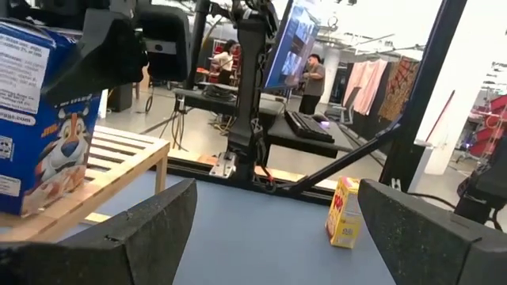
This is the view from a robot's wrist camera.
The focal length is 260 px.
the blue cereal box at [46, 129] side-to-side offset: left by 6 inches
depth to the blue cereal box at [46, 129]: 7 inches
